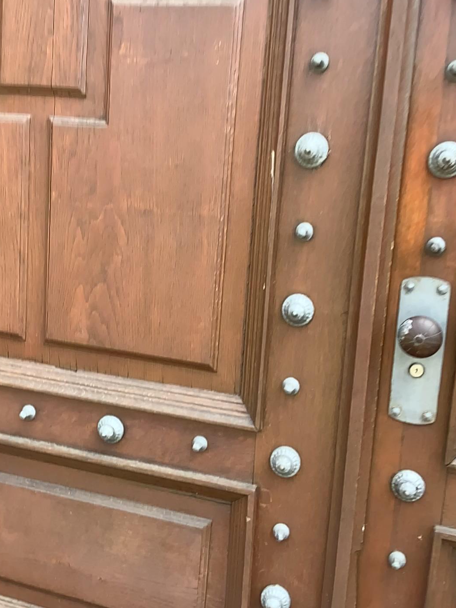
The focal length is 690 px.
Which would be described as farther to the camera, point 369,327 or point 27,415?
point 27,415

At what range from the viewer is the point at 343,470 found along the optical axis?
4.50 feet

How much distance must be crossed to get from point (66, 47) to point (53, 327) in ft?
1.96

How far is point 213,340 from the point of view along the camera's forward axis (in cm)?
143

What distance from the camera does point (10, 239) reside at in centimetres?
152

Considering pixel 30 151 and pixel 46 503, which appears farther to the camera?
pixel 46 503

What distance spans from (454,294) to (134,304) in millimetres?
633

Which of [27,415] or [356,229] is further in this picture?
[27,415]

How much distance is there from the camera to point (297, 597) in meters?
1.44

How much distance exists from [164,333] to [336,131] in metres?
0.54

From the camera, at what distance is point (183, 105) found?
1369 mm

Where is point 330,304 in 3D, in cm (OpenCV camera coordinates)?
(20, 0, 134)

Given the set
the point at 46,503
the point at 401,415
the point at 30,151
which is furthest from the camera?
the point at 46,503

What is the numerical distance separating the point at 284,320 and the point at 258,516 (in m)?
0.41

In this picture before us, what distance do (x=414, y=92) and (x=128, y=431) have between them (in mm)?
891

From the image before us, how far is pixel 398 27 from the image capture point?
1.24 m

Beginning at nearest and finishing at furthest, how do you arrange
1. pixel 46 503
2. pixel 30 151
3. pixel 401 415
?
1. pixel 401 415
2. pixel 30 151
3. pixel 46 503

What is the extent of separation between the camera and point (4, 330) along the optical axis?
5.14 feet

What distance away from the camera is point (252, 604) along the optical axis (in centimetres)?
148

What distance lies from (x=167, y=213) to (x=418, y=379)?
587 millimetres

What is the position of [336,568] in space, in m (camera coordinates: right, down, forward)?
(0.21, 0.52, 1.41)

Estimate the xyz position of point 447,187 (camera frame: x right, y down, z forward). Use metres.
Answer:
(0.39, -0.21, 1.26)

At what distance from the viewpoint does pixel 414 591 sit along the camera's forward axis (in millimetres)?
1384
